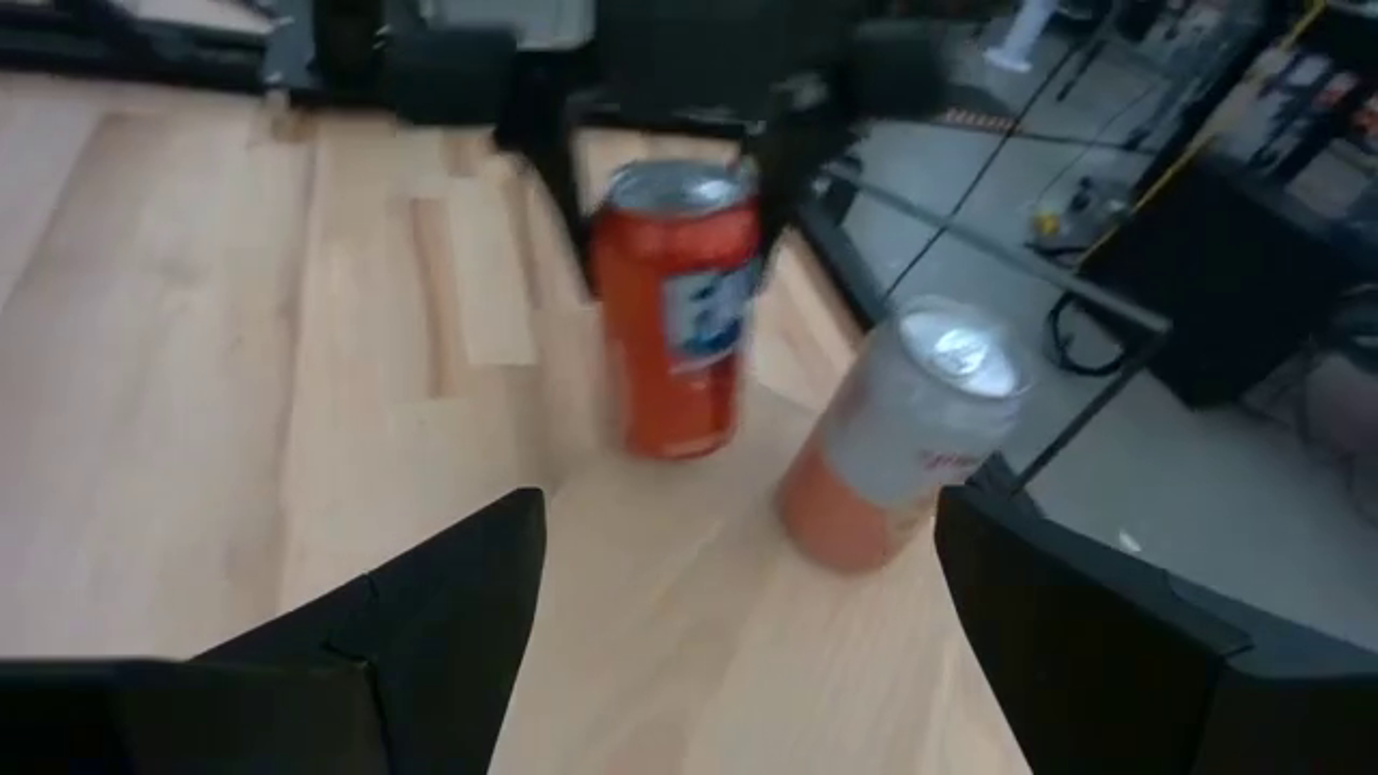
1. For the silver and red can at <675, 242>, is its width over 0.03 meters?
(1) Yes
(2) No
(1) Yes
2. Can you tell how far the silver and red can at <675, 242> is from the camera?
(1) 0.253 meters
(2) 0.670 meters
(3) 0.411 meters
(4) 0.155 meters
(1) 0.253 meters
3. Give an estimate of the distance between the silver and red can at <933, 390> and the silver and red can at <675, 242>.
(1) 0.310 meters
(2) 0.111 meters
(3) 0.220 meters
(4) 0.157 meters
(2) 0.111 meters
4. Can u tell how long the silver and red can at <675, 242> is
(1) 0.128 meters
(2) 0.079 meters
(1) 0.128 meters
